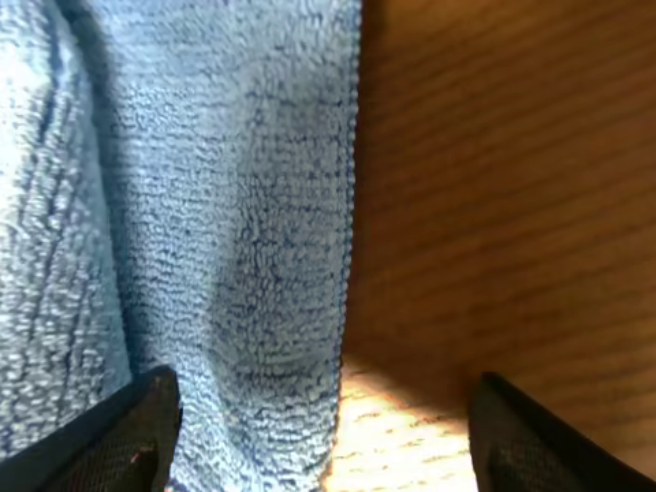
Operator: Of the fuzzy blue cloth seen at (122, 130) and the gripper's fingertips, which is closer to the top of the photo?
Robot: The fuzzy blue cloth seen at (122, 130) is nearer the top of the photo than the gripper's fingertips.
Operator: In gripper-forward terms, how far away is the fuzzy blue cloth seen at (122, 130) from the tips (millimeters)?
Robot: The axial distance from the jaws to the fuzzy blue cloth seen at (122, 130) is 41 mm.
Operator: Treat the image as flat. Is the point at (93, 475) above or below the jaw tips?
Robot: In the image, the point at (93, 475) is below the jaw tips.
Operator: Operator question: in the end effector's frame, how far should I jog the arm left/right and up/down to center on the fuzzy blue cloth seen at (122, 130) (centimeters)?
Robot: To center the fuzzy blue cloth seen at (122, 130) on the tool axis, the gripper moves 5.0 cm left and 5.1 cm up.
